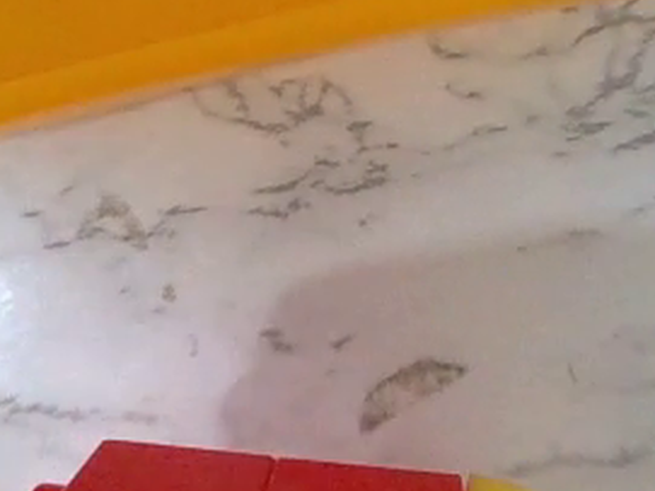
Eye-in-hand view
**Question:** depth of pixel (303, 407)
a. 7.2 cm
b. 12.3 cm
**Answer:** b.

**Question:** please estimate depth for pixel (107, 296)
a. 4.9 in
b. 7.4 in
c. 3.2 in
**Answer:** a.

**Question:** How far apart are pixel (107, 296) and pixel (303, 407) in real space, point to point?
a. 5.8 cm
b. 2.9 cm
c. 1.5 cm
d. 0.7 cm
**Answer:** b.

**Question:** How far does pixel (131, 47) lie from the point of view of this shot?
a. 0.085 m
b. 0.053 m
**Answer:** a.

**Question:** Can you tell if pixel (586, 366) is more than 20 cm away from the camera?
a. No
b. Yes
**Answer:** a.

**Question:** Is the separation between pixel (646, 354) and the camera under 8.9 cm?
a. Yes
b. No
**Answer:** b.

